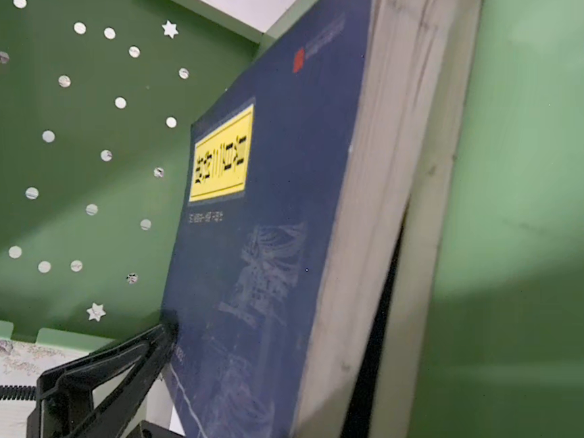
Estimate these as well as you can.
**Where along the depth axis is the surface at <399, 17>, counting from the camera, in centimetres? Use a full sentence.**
The surface at <399, 17> appears at a camera distance of 8.6cm.

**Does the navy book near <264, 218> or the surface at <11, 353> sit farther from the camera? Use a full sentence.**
Of the navy book near <264, 218> and the surface at <11, 353>, the more remote from the camera is the surface at <11, 353>.

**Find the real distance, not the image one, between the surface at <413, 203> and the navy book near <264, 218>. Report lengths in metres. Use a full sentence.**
The navy book near <264, 218> lies at a distance from the surface at <413, 203> of about 0.043m.

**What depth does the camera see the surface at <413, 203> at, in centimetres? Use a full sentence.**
The camera sees the surface at <413, 203> at a depth of 10.1cm.

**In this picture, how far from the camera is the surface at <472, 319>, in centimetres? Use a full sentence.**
The camera sees the surface at <472, 319> at a depth of 9.2cm.

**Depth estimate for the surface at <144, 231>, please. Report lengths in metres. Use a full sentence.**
Measured from the camera, the surface at <144, 231> is 0.271m away.

